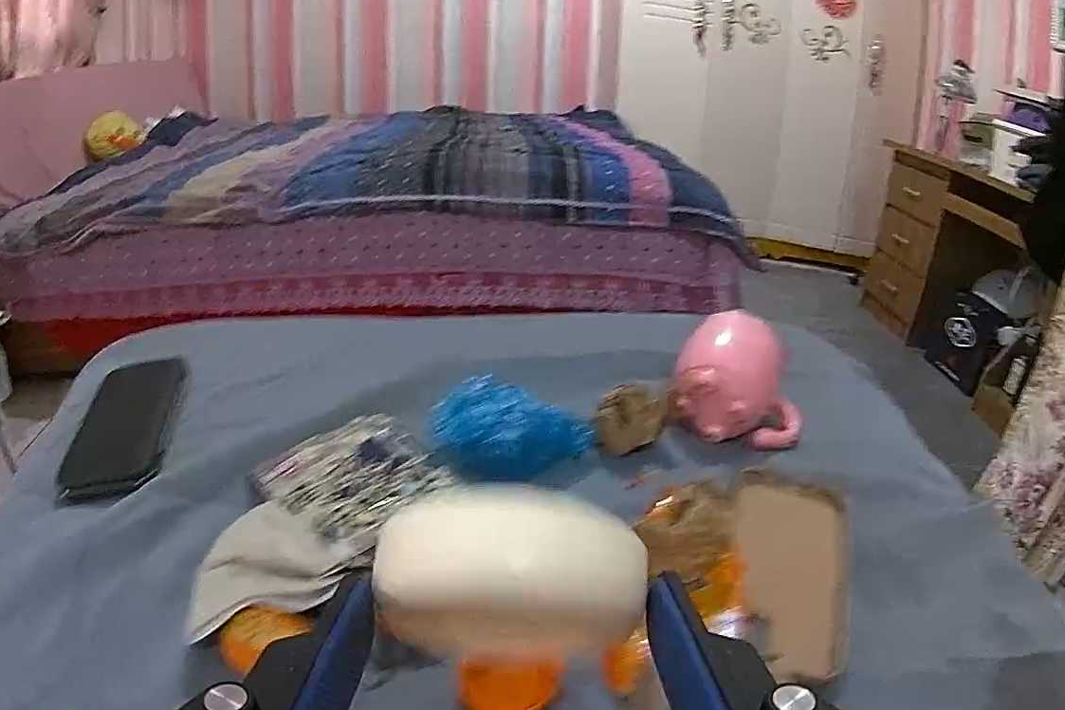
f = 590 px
**To move the black phone onto the spot of the orange cap at (508, 688) by the shortest path, which way does it go in the image, left or right? Answer in JSON.**
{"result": "right"}

**Were the two exactly the same model, which would appear bigger in this gripper's view, the orange cap at (508, 688) or the pink pig-shaped cup? Answer in JSON.**
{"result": "the orange cap"}

**To slide the pink pig-shaped cup horizontally in the image until it touches the orange cap at (508, 688), which way does the pink pig-shaped cup move, left or right? Answer in JSON.**
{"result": "left"}

**Scanning the picture left to right like English text, which would you reach first, the black phone or the pink pig-shaped cup? Answer in JSON.**
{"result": "the black phone"}

**To drag a selection box from the center of the black phone to the center of the orange cap at (508, 688) in top-origin pixel coordinates, would the y displacement be positive or negative? Answer in JSON.**
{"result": "positive"}

